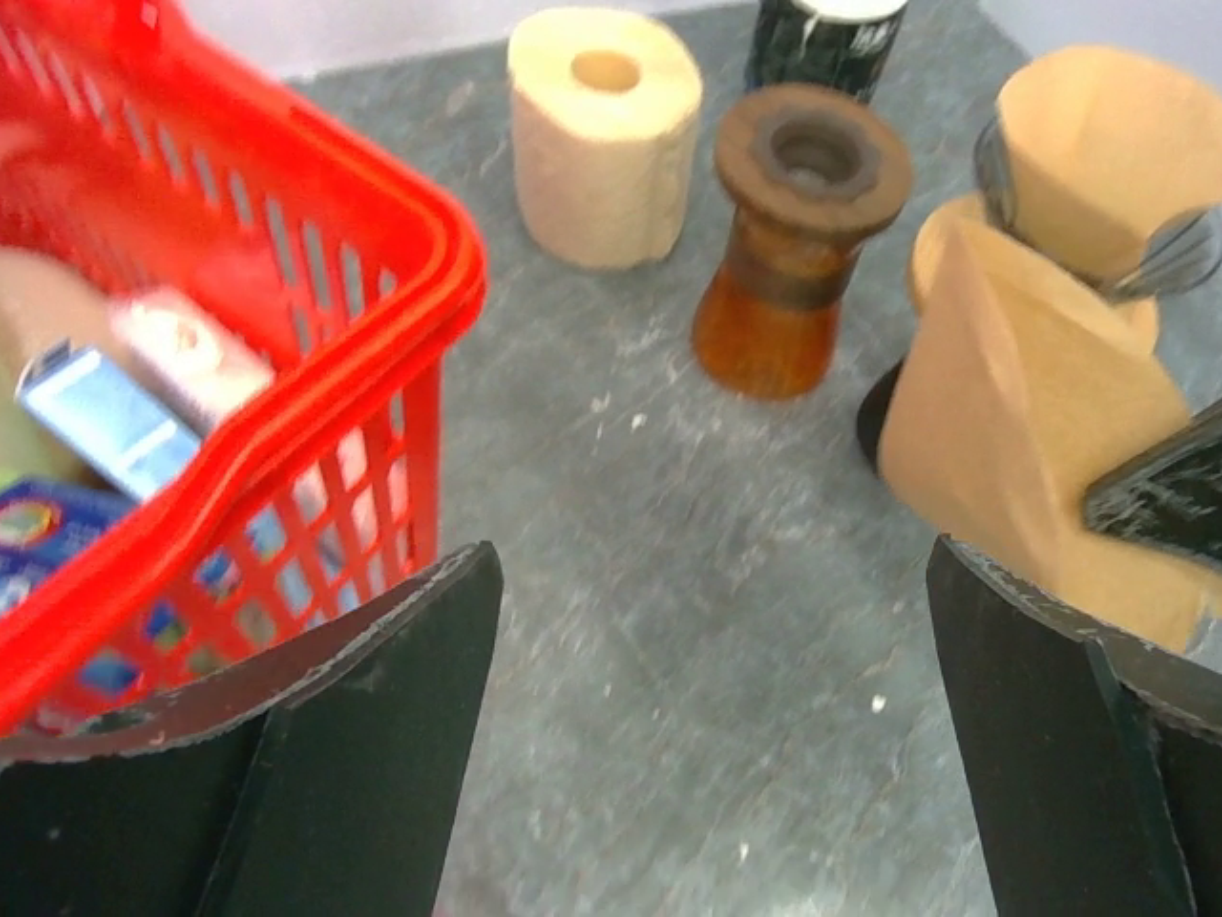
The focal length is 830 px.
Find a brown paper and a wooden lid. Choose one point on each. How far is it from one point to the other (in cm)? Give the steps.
Brown paper: at (1131, 144), depth ≈ 35.0 cm
Wooden lid: at (810, 157), depth ≈ 42.1 cm
Gap in the image plane ≈ 13.2 cm
Depth gap = 42.1 - 35.0 = 7.1 cm
Total distance = √(gap in the image plane² + depth gap²) = √(13.2² + 7.1²) = 15.0 cm
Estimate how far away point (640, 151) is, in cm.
45.0
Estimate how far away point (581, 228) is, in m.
0.496
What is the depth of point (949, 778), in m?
0.405
